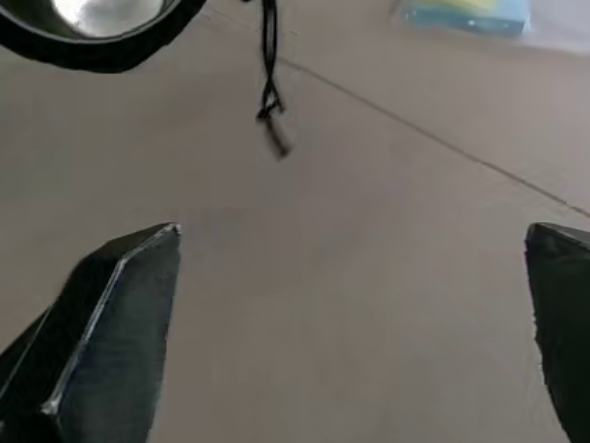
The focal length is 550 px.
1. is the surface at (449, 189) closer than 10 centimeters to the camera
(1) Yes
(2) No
(2) No
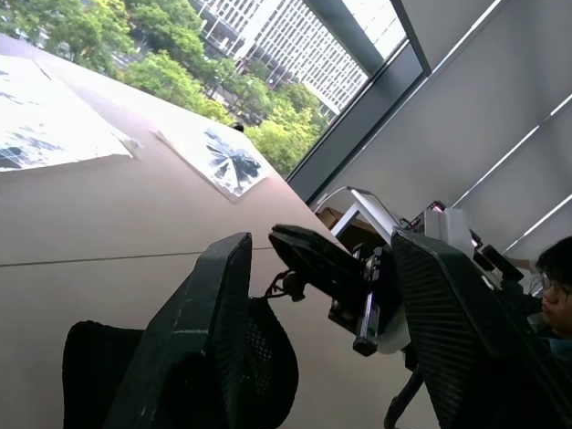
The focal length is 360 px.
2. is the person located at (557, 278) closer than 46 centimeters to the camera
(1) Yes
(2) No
(2) No
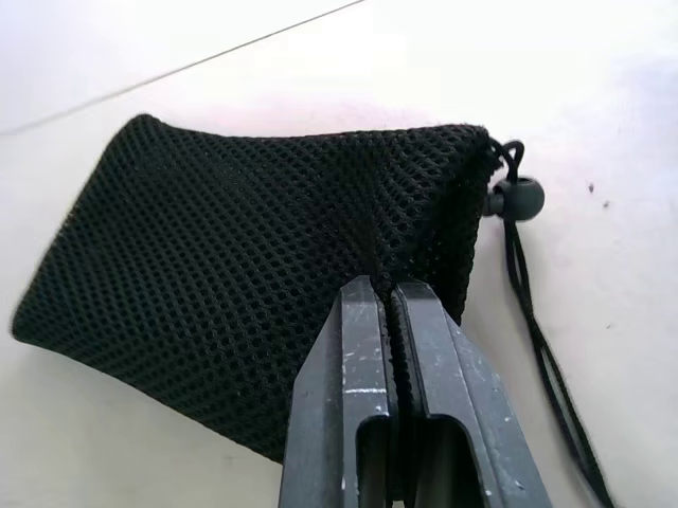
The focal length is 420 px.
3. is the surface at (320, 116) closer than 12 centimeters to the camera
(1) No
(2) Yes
(1) No
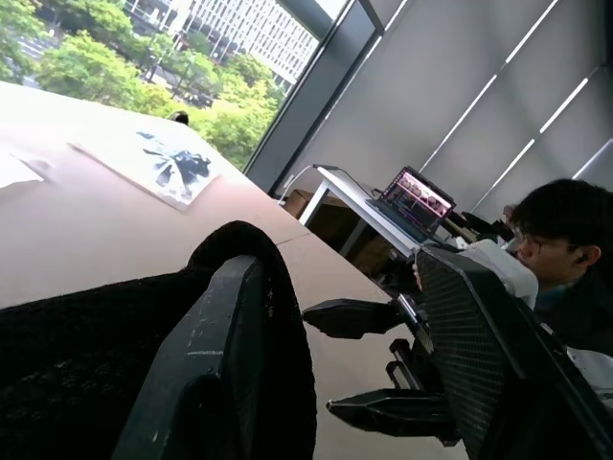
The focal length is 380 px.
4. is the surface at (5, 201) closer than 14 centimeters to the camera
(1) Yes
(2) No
(2) No
